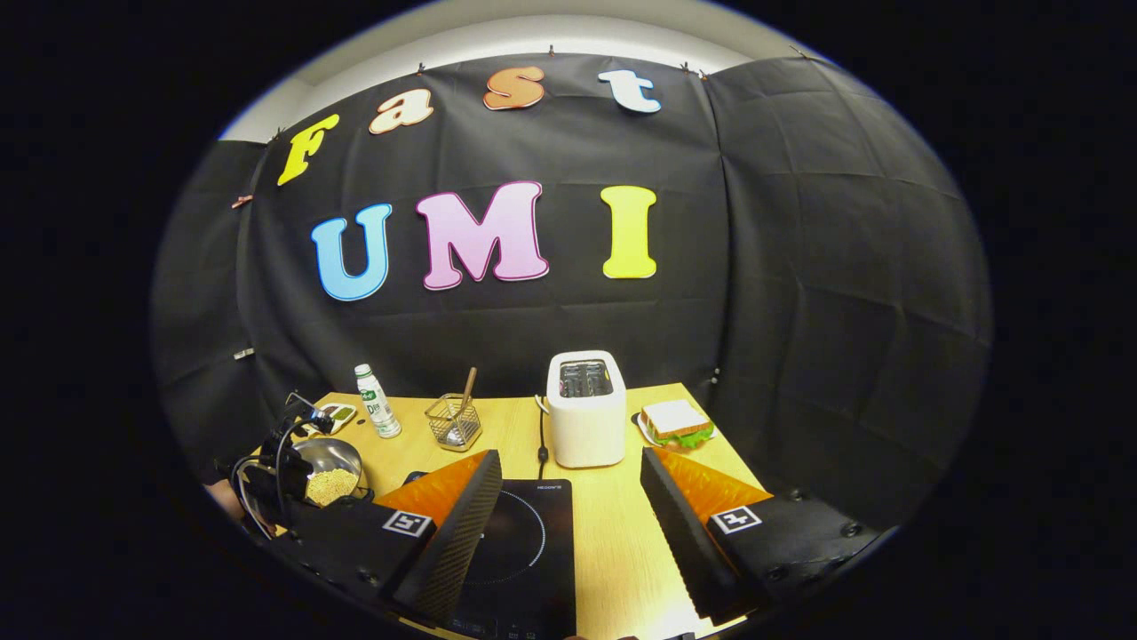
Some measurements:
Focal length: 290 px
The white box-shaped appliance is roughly 11.3 cm across.
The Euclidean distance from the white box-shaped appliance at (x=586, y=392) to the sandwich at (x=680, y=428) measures 18.7 cm.
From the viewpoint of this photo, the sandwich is 45.0 cm away.
